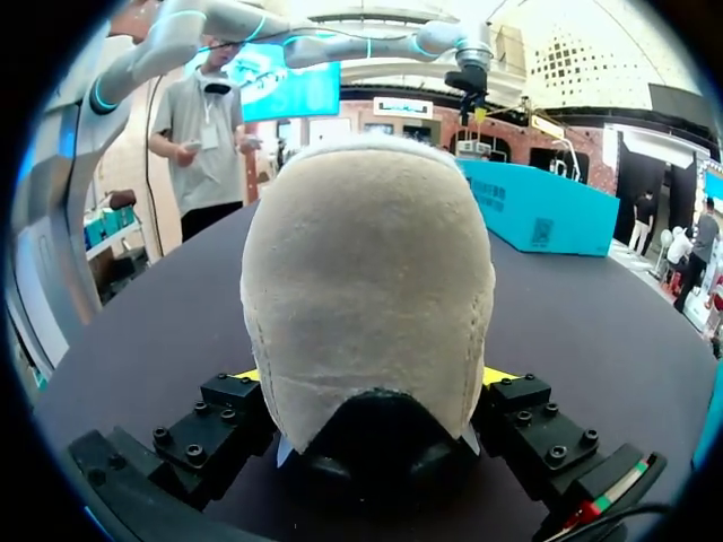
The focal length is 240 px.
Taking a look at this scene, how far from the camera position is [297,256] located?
53mm

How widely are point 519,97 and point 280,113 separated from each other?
6617mm

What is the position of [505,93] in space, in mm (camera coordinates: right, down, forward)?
(3436, -4942, 4220)

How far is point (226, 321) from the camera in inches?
7.15

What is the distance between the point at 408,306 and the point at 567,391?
0.158 meters

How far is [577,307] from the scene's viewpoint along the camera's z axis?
7.85 inches

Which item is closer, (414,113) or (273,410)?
(273,410)

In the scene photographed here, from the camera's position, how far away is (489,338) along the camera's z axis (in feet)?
0.559

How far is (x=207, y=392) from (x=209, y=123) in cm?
114.1

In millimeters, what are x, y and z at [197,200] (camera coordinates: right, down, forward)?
(-742, -319, 738)

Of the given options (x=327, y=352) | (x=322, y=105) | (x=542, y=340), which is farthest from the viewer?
(x=322, y=105)

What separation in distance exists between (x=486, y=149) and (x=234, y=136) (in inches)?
208.06

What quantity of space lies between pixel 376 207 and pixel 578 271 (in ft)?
1.321

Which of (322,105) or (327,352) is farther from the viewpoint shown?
(322,105)

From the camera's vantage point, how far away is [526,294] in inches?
8.99

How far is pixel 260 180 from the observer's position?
14.742 feet

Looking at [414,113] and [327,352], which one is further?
[414,113]

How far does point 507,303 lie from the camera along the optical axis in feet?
0.698

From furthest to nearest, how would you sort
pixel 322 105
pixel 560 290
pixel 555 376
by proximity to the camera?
pixel 322 105 > pixel 560 290 > pixel 555 376

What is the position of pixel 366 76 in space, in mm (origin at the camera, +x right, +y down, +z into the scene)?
(-266, -5126, 4443)

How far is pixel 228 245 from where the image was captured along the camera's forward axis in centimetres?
35.5

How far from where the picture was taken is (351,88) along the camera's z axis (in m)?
4.829

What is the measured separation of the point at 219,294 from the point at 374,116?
666.5 centimetres
